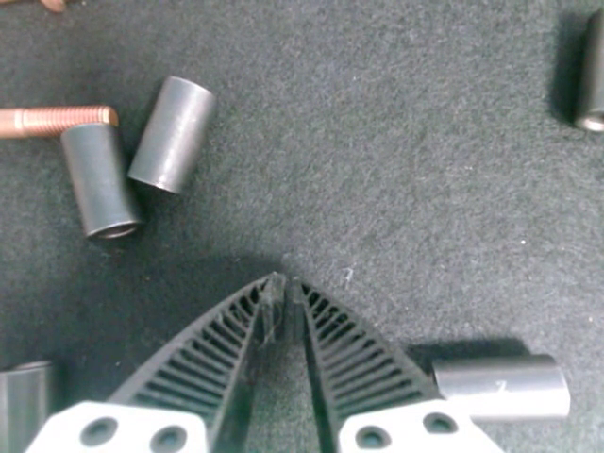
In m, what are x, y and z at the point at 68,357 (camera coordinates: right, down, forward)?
(-0.078, 0.041, 0.136)

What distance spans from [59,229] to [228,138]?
6.5 centimetres

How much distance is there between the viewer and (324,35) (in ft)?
0.48

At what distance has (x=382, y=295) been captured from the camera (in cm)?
13.6

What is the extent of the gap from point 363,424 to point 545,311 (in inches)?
3.33

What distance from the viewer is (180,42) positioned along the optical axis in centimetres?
14.9

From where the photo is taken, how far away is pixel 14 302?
0.469 ft

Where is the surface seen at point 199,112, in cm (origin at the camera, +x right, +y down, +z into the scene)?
(-3.5, -3.5, 13.0)

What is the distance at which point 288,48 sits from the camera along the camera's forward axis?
14.6 cm

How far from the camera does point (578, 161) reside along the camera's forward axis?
135 millimetres

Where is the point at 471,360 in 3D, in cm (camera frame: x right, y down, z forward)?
(4.7, 3.9, 12.6)

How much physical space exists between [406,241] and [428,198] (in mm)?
16

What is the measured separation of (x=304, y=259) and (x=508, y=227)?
65 mm

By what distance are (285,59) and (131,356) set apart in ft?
0.36

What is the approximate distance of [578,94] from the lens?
135 mm

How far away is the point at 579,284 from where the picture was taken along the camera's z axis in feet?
0.43

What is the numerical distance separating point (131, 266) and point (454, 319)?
106mm

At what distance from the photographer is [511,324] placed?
0.433 feet
